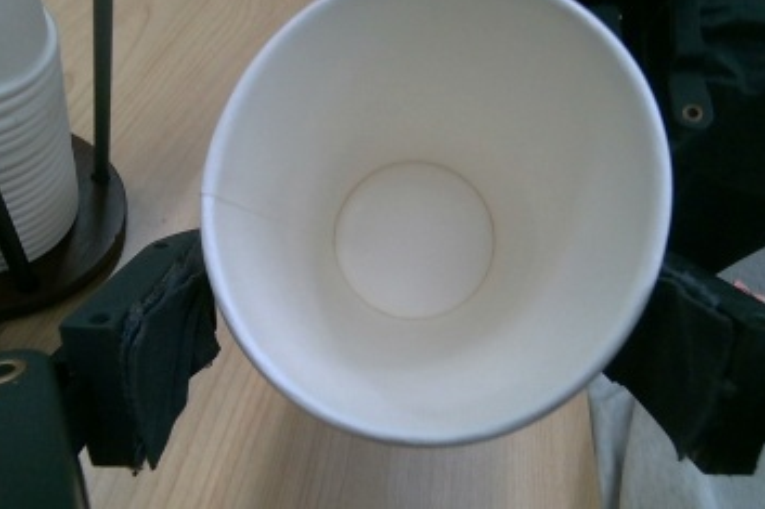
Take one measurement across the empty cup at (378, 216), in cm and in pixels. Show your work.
True size ≈ 7.0 cm
Opposite edges: (202, 216), (668, 216)
Apparent size = 668 − 202 = 466 px
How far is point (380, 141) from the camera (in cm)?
11.6
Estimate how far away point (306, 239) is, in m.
0.100
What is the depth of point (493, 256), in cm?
11.6
